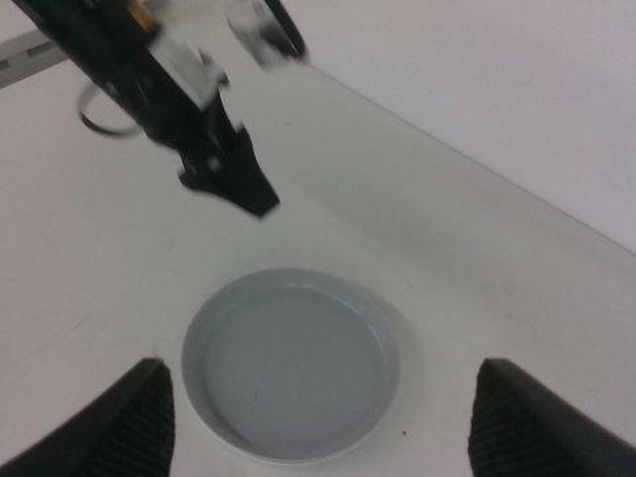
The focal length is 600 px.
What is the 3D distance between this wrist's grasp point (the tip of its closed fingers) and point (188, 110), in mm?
305

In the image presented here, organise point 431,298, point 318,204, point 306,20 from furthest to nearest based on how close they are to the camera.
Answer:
point 306,20 → point 318,204 → point 431,298

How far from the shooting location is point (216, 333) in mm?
544

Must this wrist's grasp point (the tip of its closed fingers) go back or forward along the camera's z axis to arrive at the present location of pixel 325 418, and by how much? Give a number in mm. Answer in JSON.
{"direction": "forward", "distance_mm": 382}

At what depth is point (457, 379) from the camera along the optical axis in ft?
1.770

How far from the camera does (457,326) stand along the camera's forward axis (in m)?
0.575

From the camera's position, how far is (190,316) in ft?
1.829

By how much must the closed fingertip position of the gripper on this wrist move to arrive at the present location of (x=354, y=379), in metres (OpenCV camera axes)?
(0.030, 0.092, 0.407)

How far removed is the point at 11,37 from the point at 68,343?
50.3 cm

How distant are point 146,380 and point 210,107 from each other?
0.318m

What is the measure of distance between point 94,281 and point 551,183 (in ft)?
1.645

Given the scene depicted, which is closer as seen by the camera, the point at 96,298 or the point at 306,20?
the point at 96,298

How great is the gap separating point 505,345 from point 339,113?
351 millimetres

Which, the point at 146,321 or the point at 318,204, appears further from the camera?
the point at 318,204

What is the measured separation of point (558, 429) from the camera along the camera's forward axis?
8.9 centimetres

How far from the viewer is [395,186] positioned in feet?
2.240

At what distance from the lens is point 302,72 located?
31.72 inches

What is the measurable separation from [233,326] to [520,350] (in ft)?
0.871

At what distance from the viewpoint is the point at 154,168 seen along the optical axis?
67.5 centimetres

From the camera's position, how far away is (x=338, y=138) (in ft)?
2.387

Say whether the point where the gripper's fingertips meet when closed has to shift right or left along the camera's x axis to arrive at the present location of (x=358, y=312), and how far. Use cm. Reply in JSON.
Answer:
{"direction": "right", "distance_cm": 3.6}

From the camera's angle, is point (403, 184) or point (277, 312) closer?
point (277, 312)

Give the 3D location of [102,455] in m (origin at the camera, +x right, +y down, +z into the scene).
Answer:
(-0.029, 0.029, 0.079)

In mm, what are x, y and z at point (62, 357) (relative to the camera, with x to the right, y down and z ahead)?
(-224, 104, 520)

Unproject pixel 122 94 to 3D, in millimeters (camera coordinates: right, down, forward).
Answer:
(-121, -89, 369)

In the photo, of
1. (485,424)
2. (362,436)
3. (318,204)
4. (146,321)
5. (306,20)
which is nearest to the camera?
(485,424)

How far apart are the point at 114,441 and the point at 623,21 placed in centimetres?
59.2
